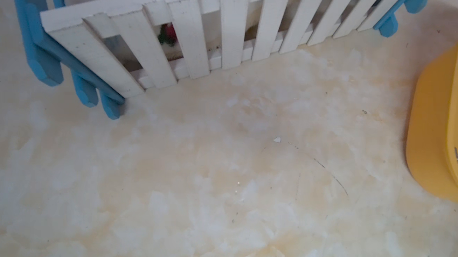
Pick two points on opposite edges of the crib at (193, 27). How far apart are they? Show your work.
Physical size: about 30.5 cm
Opposite edges: (20, 27), (397, 27)
Size in the image = 397 - 20 = 377 px
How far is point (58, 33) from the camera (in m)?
0.127
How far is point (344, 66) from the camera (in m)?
0.255
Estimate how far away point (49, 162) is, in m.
0.204
